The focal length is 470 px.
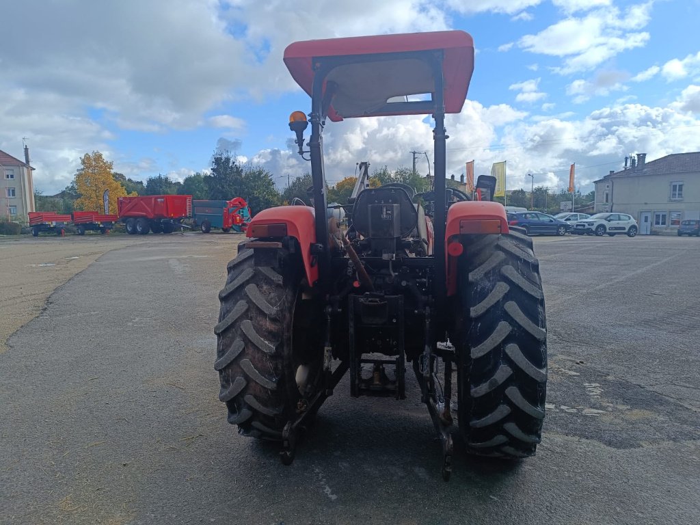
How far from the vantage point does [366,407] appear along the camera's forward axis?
3.94m

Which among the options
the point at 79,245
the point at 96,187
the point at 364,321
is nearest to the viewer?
the point at 364,321

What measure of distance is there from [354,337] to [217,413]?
5.06 ft

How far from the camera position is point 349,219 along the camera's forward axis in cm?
438

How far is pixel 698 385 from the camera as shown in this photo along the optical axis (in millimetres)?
4391

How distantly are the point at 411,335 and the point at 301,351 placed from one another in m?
0.81

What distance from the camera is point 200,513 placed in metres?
2.54

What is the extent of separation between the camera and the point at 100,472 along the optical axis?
9.83 feet

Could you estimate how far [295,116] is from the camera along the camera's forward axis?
2938 millimetres

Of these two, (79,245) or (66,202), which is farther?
(66,202)

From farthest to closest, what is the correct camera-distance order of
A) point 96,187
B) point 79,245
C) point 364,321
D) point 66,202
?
point 66,202, point 96,187, point 79,245, point 364,321

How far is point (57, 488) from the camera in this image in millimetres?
2814

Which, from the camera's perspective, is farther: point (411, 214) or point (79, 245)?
point (79, 245)

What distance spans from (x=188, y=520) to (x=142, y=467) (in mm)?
756

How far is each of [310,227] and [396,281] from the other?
0.70 m

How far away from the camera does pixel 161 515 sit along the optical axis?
2535 millimetres

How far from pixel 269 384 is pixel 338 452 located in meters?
0.76

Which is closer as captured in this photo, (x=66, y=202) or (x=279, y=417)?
(x=279, y=417)

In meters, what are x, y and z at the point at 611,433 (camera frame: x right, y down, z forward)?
(1.91, 1.25, 3.43)

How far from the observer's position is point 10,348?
5875mm

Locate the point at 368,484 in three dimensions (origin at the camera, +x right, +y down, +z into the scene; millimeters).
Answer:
(108, 1318, 2789)

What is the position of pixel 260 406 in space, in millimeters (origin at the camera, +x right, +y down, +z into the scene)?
(-552, 890, 2902)

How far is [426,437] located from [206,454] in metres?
1.55
